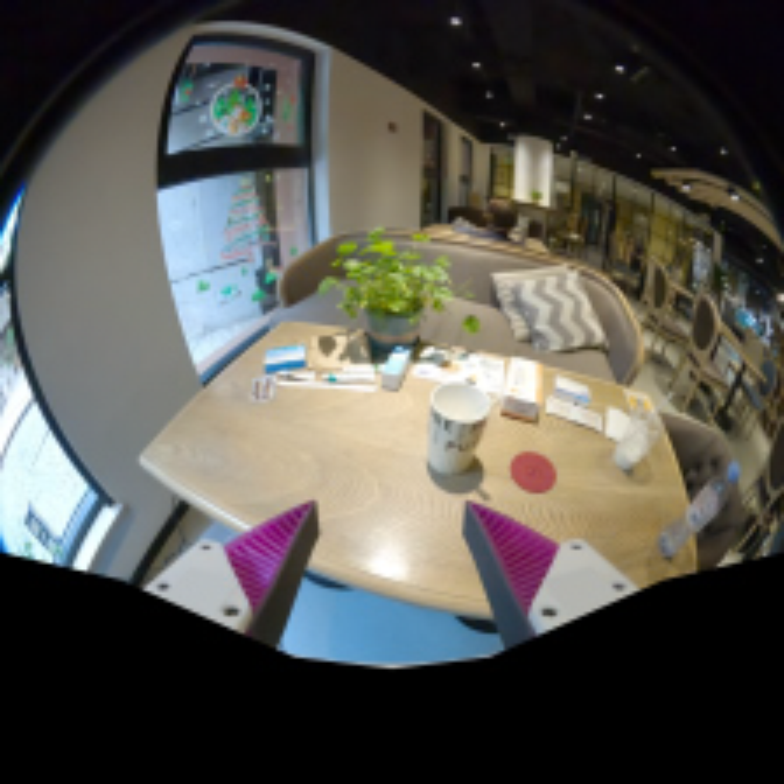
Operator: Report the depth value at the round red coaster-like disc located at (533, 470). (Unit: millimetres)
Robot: 485 millimetres
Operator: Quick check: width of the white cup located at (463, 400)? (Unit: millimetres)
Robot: 75 millimetres
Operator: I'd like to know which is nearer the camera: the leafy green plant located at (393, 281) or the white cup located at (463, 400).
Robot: The white cup
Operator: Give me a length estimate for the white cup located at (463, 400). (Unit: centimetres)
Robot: 14.0 centimetres
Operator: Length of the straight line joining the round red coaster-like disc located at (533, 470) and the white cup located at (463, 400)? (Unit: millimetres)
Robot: 183 millimetres
